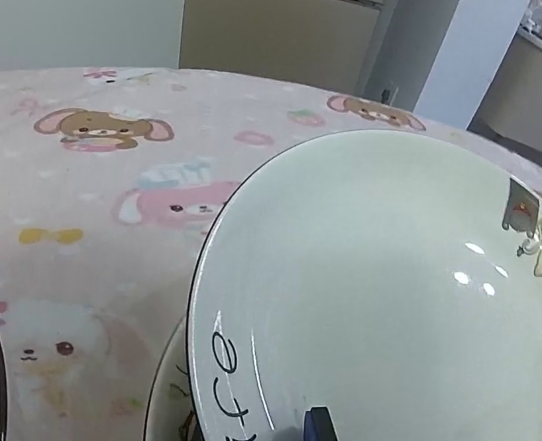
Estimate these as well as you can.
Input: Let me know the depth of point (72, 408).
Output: Depth: 129 millimeters.
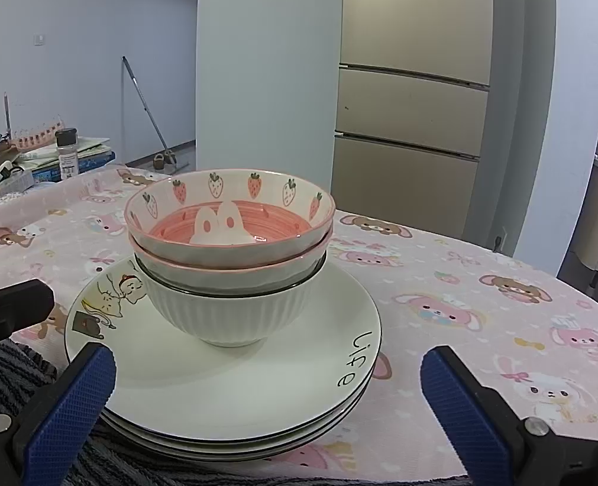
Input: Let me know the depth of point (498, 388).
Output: Depth: 238 millimeters.
